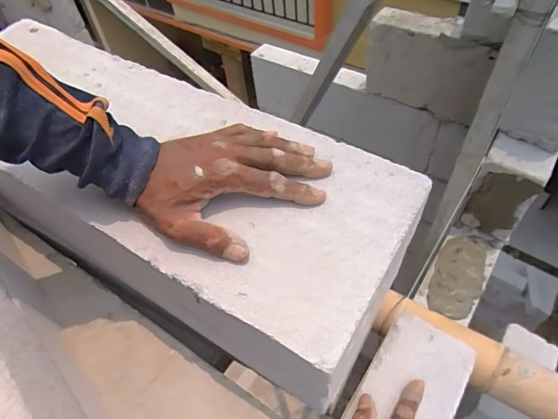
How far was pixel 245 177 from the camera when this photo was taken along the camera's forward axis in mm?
342

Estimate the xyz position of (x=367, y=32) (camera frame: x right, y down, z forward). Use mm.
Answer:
(216, -432, 975)

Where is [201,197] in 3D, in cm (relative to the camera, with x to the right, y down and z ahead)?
(-6.4, -1.0, 33.7)

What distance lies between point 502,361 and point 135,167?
57.4 cm

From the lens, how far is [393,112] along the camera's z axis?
3.643ft

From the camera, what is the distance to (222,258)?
329mm

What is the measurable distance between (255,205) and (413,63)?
77.0 centimetres

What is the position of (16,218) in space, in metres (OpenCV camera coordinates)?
(-0.396, 0.013, 0.627)

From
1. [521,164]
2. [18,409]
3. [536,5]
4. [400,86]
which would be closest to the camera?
[18,409]

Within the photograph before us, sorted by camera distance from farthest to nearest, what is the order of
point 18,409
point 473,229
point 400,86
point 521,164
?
1. point 400,86
2. point 473,229
3. point 521,164
4. point 18,409

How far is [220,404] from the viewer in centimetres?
45.5

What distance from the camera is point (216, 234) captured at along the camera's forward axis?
32.0 centimetres

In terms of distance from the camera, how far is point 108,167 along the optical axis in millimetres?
326

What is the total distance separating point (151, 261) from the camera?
0.340 meters

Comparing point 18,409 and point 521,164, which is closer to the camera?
point 18,409

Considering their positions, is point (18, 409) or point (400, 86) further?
point (400, 86)

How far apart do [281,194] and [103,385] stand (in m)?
0.317

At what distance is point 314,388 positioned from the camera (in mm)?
355

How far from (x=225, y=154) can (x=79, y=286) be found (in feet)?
1.086

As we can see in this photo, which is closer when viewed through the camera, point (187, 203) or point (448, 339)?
point (187, 203)

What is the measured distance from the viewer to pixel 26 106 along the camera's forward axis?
0.948 ft

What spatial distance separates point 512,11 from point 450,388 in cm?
43.7

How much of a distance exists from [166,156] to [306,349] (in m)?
0.194
